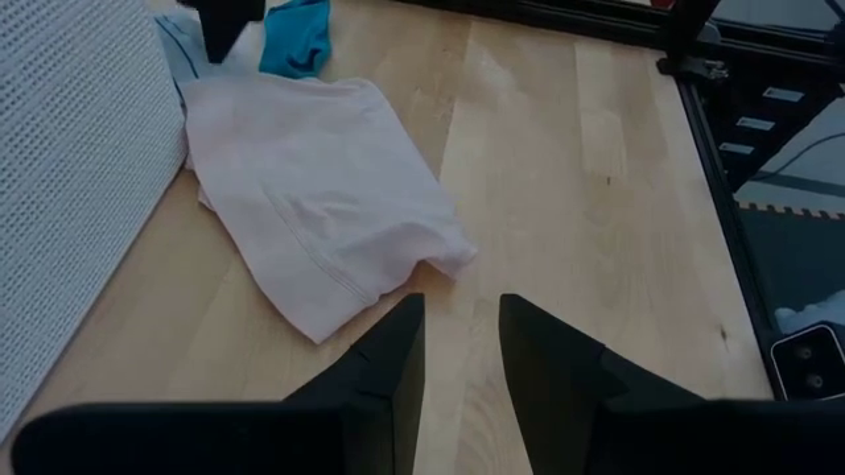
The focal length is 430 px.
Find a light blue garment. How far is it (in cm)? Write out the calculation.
Position in the image: (297, 45)
Endpoints: (266, 39), (329, 39)
Apparent span = 329 - 266 = 63 px
Actual span ≈ 6.5 cm
Distance from the camera = focal length × actual span / apparent span = 430 × 6.5 / 63 = 44.4 cm
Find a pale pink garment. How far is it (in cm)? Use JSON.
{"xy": [336, 210], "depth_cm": 30.3}
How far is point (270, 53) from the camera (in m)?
0.425
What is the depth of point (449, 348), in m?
0.276
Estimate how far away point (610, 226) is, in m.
0.353
